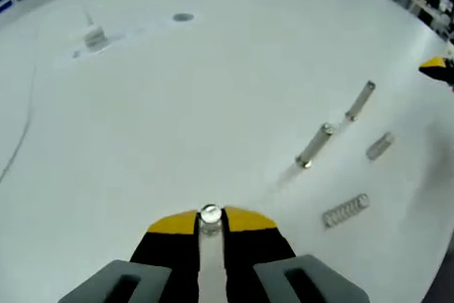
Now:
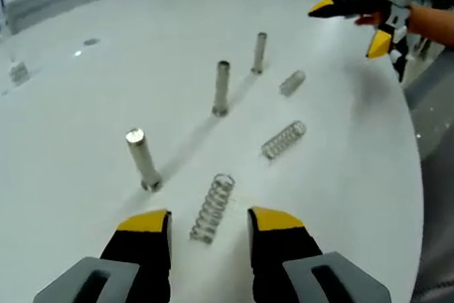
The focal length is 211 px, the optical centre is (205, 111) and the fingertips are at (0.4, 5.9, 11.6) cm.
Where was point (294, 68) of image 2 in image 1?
[386, 127]
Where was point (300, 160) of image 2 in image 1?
[352, 234]
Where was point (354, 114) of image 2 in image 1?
[416, 197]
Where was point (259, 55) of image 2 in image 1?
[359, 104]
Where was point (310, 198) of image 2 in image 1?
[346, 264]
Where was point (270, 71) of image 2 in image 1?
[363, 119]
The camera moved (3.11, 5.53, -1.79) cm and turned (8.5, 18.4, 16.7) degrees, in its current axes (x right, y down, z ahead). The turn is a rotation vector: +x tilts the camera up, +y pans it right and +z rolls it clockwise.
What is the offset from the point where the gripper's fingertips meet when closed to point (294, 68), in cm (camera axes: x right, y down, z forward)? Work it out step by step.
Same point in image 1: (386, 127)
Lens distortion: too large to triangulate
Depth ≈ 30.5 cm
Right of the camera ≈ 14.0 cm
Down from the camera ≈ -6.9 cm
From the fingertips = (right, down, depth) - fingertips = (14.0, -6.9, 30.5) - (0.4, 5.9, 11.6) = (13.6, -12.8, 18.9) cm
Between the fingers? no
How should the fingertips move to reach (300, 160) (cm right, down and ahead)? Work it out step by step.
Same point in image 1: (352, 234)
Lens distortion: too large to triangulate
Depth ≈ 17.6 cm
Right of the camera ≈ 8.7 cm
Down from the camera ≈ 4.4 cm
From the fingertips = (right, down, depth) - fingertips = (8.7, 4.4, 17.6) - (0.4, 5.9, 11.6) = (8.3, -1.5, 6.0) cm
Between the fingers? no
